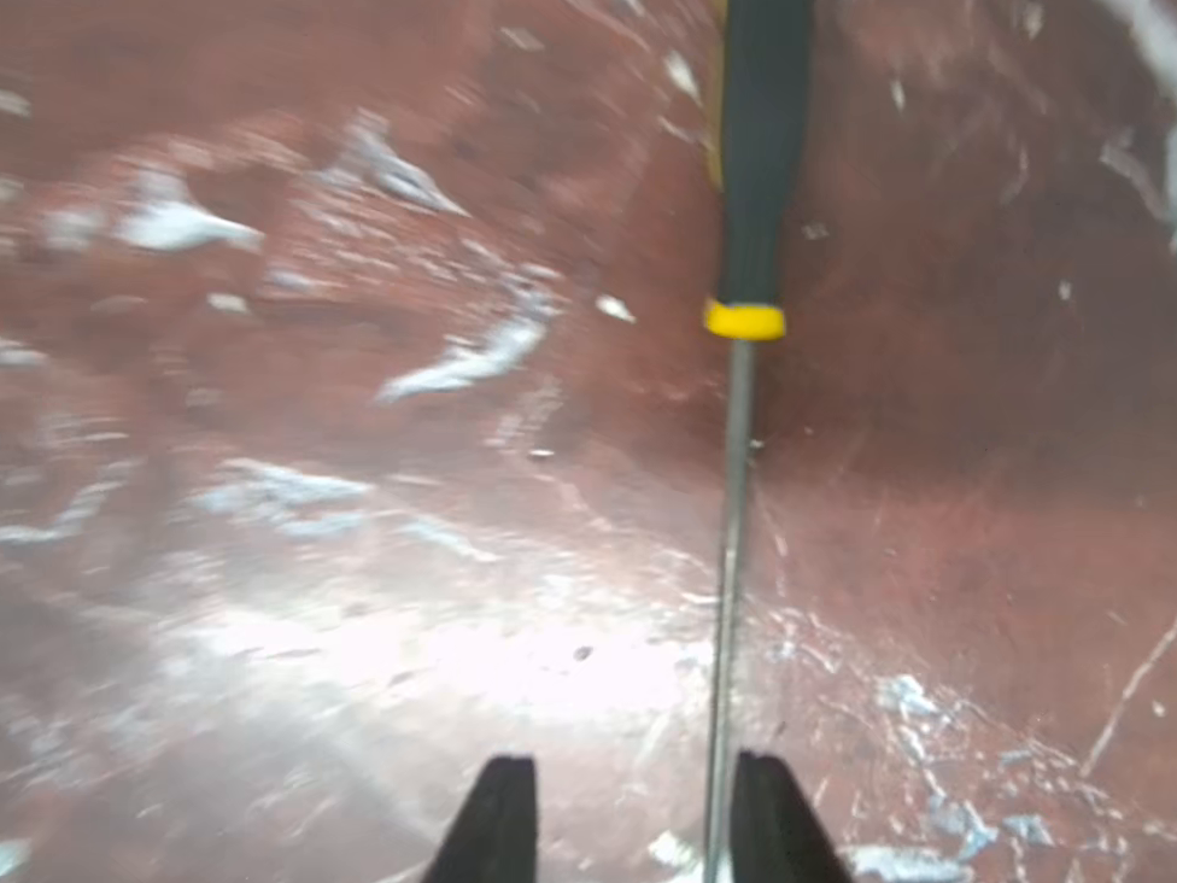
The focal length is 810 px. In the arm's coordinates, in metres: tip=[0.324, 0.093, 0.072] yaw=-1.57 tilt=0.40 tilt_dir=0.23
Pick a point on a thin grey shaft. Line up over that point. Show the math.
Thin grey shaft: pixel (742, 348)
Spot straight below the gripper: (665, 594)
Error right in the picture ≈ 0.013 m
Error up in the picture ≈ 0.045 m
Picture right, in the arm's axes = (cos(yaw), sin(yaw)) = (cos(-1.57), sin(-1.57)) = (0.001, -1.000)
Picture up, in the arm's axes = (-sin(yaw), cos(yaw)) = (1.000, 0.001)
Move = error right × picture right + error up × picture up = 0.013 × (0.001, -1.000) + 0.045 × (1.000, 0.001) = (0.045, -0.013) m
Target = tip + move = (0.324, 0.093) + (0.045, -0.013) = (0.369, 0.080) m
Length of the move = √(0.045² + (-0.013)²) = 0.047 m
Lined up before moving (within 0.02 m)? 0.047 ≥ 0.02, so no
